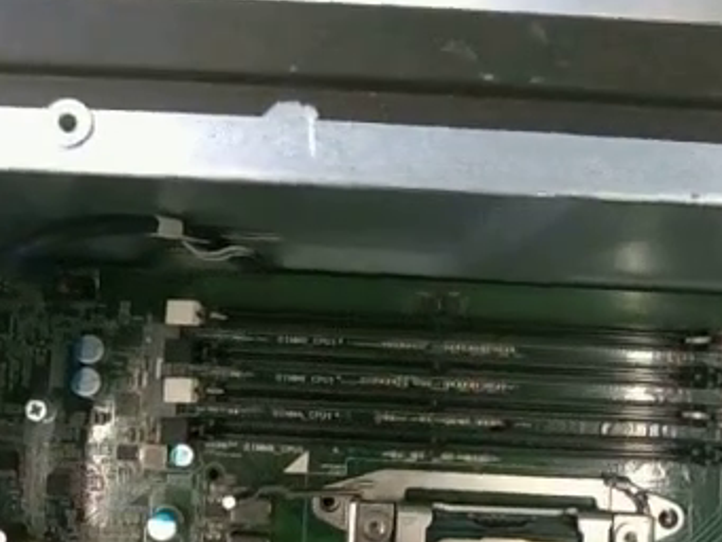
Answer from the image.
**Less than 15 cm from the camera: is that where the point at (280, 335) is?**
No.

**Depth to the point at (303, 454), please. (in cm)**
22.8 cm.

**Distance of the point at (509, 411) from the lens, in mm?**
232 mm.

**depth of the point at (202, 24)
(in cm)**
8.7 cm.

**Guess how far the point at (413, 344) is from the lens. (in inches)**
9.2 in.

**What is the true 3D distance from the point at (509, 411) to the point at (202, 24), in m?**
0.169 m.

